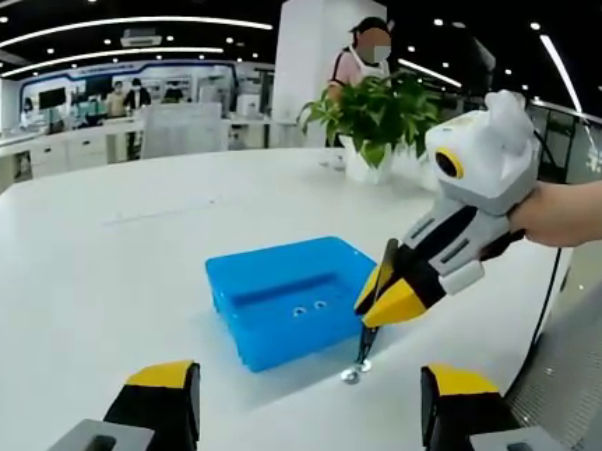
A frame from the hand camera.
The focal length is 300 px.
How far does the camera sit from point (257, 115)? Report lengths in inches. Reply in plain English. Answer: That's 131.2 inches.
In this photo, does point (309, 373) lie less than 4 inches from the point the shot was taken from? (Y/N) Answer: N
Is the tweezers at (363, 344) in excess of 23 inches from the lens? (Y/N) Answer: N
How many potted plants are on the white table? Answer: There is one potted plant on the table.
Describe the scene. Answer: A hand-held gripper with yellow and black fingers holds dark tweezers over small shiny metal pieces on a white table, next to a blue plastic tray. A leafy potted plant stands farther back on the table. Behind it is a bright office with workbenches and a few people.
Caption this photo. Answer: A gripper uses tweezers to reach for small metal parts beside a blue tray on a white table.
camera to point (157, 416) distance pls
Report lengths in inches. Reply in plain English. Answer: Depth: 2.6 inches.
